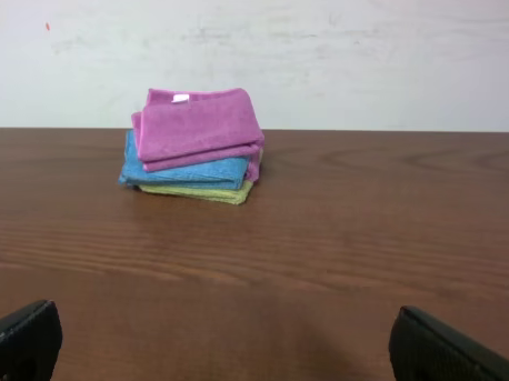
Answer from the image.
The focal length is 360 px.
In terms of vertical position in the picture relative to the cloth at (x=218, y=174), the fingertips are further down.
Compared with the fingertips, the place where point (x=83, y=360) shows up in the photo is lower.
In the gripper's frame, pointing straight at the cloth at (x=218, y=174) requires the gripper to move down.
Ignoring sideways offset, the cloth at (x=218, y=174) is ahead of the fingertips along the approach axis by 12.1 inches.
